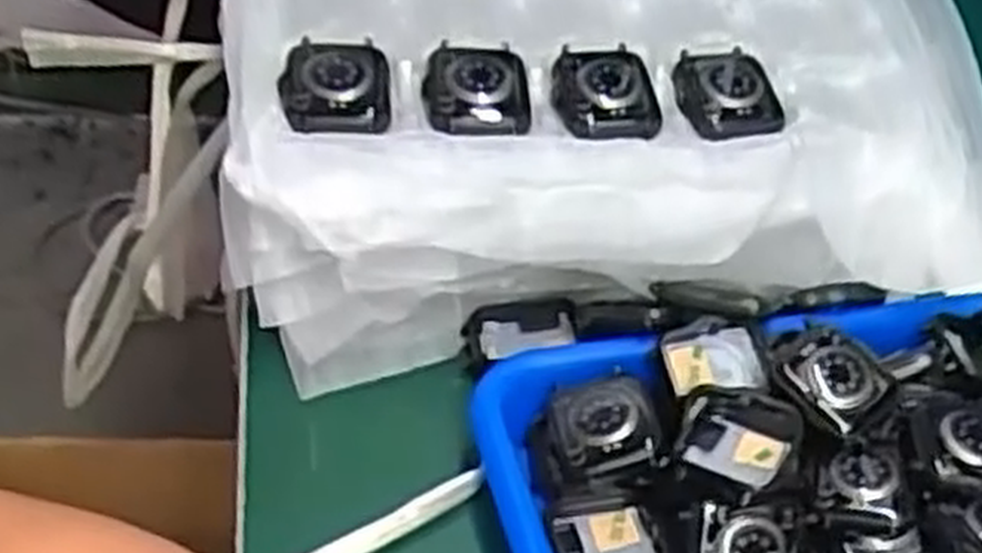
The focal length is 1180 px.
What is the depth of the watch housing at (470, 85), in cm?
45.3
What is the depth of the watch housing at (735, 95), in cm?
47.4
